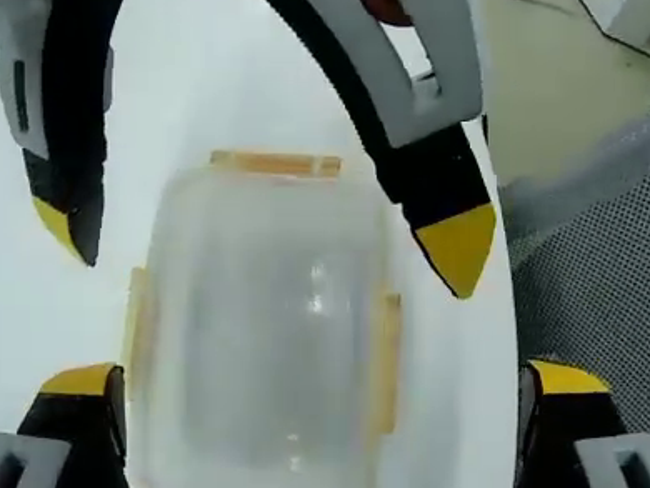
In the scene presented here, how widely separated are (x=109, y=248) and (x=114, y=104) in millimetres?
139

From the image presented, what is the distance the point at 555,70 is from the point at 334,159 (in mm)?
1651

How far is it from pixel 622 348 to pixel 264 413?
0.251m

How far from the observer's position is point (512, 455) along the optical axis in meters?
0.184

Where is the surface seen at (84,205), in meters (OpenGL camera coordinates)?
(-0.086, 0.011, -0.104)

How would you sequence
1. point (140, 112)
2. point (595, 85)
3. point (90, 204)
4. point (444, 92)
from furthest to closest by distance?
1. point (595, 85)
2. point (140, 112)
3. point (90, 204)
4. point (444, 92)

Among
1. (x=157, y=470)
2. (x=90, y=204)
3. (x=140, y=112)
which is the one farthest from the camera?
(x=140, y=112)

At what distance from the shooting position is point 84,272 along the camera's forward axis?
218 millimetres

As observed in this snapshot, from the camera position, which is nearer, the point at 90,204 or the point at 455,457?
the point at 90,204

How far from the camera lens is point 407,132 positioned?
0.075 meters

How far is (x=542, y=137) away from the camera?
114.8 cm

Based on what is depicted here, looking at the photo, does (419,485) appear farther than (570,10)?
No

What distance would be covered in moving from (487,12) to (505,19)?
105 millimetres

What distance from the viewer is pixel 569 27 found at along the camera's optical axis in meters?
1.359

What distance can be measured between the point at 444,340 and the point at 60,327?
27.3 centimetres

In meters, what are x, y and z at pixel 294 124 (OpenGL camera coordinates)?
(-0.024, 0.089, -0.253)

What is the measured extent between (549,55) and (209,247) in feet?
5.936

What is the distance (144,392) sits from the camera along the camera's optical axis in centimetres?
19.7

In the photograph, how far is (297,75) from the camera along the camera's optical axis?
0.269 meters

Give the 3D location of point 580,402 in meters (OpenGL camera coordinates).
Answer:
(0.069, -0.046, -0.071)

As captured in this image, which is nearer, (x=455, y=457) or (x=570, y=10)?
(x=455, y=457)

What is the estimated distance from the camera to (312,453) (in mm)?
190

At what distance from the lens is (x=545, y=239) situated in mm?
246
